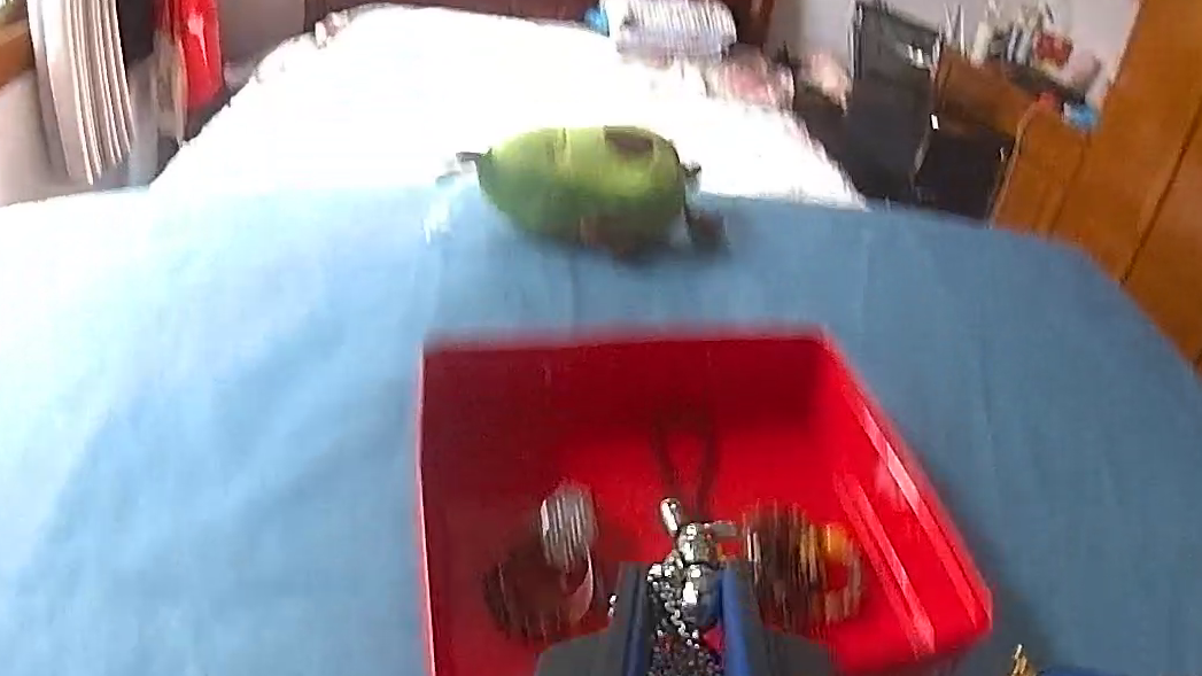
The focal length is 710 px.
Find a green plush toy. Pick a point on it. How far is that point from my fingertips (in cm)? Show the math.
Where the fingertips would meet: pixel (684, 598), depth ~ 13.1 cm
Green plush toy: pixel (595, 187), depth ~ 55.4 cm
Ahead = object depth - fingertip depth = 55.4 - 13.1 = 42.3 cm
Right of the fingertips ~ -7.4 cm
Down from the fingertips ~ -22.0 cm
Distance = sqrt(ahead**2 + right**2 + down**2) = sqrt(42.3**2 + (-7.4)**2 + (-22.0)**2) = 48.2 cm
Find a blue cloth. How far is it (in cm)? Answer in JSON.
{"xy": [109, 575], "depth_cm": 28.3}
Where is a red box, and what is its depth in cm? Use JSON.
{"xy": [518, 420], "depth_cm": 42.0}
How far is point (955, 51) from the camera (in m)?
2.49
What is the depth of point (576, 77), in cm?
200.7
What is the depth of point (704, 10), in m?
2.15
